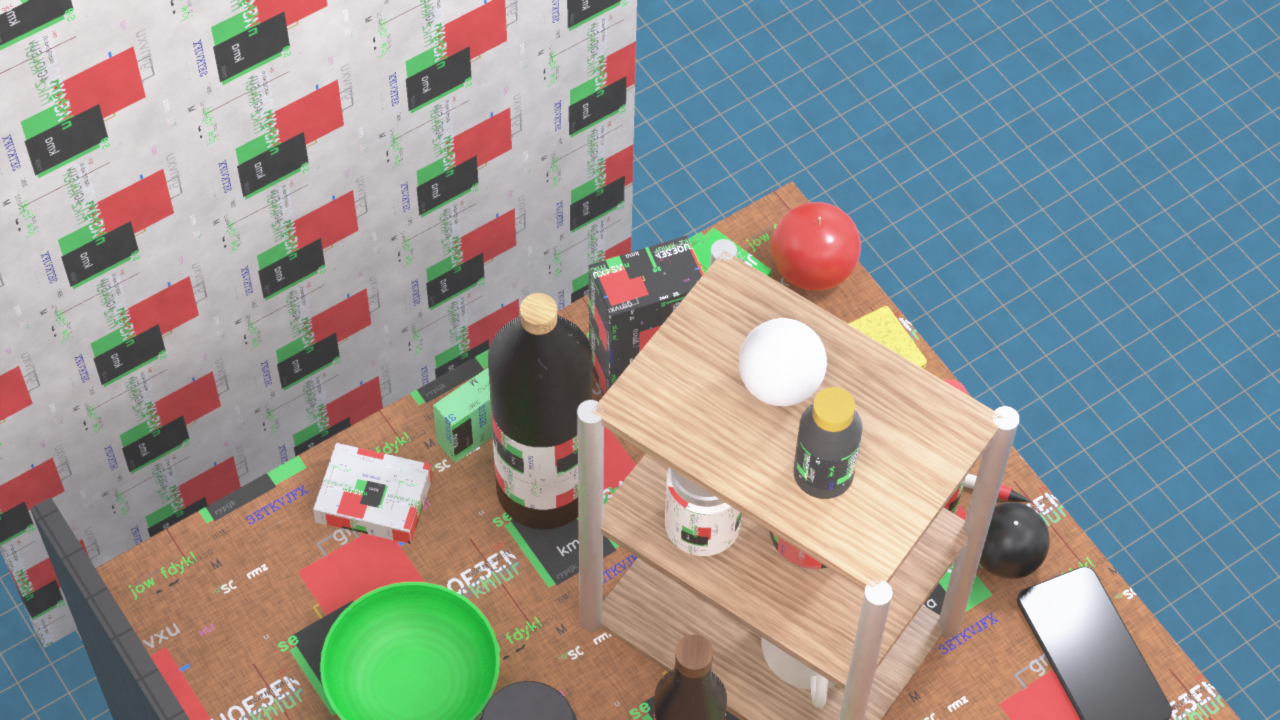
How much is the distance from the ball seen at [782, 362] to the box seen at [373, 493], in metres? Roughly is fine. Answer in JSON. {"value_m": 0.5}
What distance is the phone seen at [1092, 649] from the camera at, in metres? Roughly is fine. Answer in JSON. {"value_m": 2.4}
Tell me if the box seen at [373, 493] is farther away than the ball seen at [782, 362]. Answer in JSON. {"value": true}
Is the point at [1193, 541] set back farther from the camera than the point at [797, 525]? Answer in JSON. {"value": true}
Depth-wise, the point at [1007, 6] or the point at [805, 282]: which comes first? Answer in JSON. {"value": "point at [805, 282]"}
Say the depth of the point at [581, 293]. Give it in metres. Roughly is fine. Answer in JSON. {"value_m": 3.2}
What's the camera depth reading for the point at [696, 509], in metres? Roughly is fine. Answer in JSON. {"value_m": 2.1}
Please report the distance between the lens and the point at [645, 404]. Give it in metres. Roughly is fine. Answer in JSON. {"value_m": 2.1}
